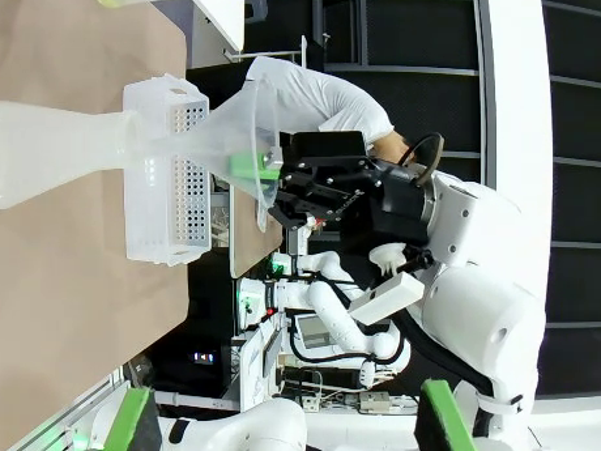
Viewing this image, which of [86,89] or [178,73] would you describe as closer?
[86,89]

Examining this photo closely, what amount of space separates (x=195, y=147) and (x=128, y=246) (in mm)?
379

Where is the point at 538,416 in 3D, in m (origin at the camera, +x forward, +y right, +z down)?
(4.379, 2.611, 2.011)

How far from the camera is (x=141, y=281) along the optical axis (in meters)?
0.736

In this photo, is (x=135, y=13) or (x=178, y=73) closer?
(x=135, y=13)

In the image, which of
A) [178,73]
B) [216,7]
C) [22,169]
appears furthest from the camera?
[216,7]

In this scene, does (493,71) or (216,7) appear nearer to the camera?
(216,7)

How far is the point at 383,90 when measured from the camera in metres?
4.677

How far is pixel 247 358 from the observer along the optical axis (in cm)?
196.5

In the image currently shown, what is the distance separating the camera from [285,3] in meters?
4.698

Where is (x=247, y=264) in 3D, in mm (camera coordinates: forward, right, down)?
(2039, -230, 169)

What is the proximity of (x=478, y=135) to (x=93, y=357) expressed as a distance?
4.649 metres

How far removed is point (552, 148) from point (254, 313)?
12.064ft

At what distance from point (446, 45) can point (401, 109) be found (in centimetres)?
87.2

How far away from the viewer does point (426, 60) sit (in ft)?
15.105

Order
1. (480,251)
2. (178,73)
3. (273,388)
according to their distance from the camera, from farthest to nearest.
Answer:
(273,388) > (178,73) > (480,251)

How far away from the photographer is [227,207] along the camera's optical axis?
6.340ft

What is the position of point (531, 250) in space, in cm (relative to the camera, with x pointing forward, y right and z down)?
(426.9, 226.7, 20.8)

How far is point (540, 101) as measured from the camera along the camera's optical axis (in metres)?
4.170

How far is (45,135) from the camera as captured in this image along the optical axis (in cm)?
35.2

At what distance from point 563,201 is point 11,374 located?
4.906 m

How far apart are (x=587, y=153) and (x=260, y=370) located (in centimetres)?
401.8

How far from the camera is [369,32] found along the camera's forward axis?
15.284 feet
